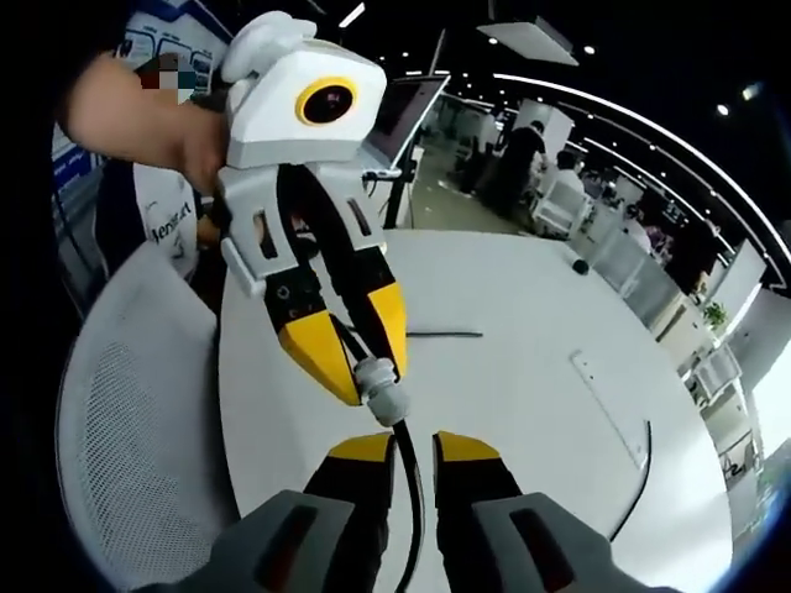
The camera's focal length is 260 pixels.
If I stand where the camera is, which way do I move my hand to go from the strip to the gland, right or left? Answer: left
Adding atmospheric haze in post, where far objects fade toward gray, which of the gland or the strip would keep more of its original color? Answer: the gland
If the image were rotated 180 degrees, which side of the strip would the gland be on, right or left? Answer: right
